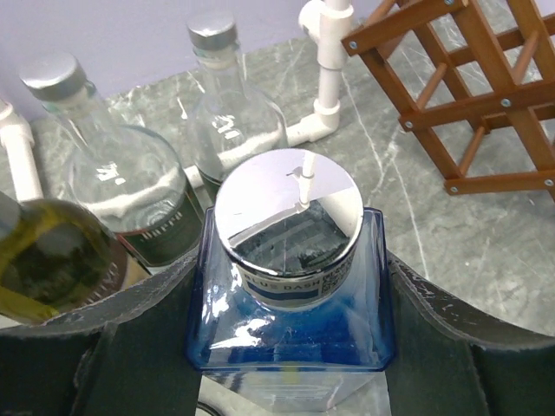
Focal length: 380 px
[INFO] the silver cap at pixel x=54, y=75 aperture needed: 3.2 cm
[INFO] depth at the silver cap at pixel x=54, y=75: 21.9 cm
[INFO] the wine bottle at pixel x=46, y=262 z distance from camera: 20.6 cm
